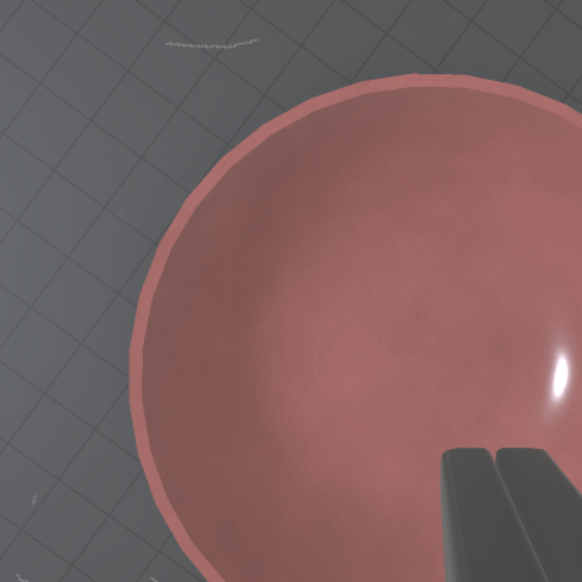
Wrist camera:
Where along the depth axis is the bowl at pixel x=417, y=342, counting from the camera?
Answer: I'd say 0.232 m.
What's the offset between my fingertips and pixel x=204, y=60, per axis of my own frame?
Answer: Estimate: 0.059 m to the left, 0.045 m up and 0.147 m forward.
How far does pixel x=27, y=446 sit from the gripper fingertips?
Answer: My estimate: 0.171 m.
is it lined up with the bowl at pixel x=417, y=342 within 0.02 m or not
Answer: No.
